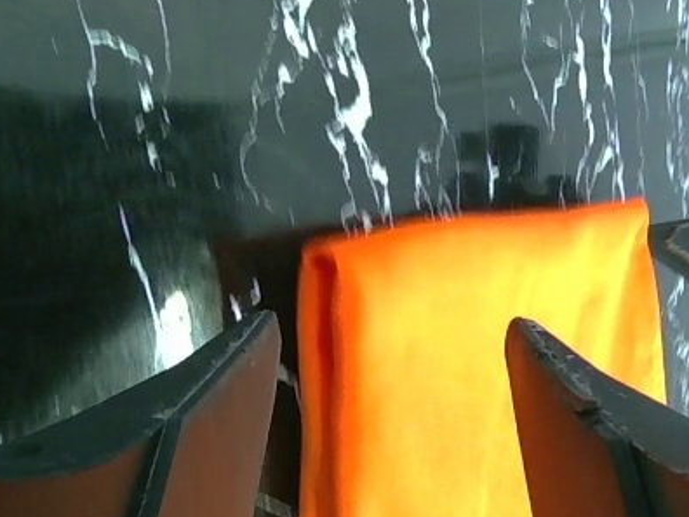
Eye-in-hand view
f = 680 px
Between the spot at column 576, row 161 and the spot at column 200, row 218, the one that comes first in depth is the spot at column 200, row 218.
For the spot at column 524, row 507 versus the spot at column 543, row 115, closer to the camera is the spot at column 524, row 507.
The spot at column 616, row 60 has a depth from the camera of thirty-six centimetres.
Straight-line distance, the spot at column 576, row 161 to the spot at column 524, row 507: seventeen centimetres.
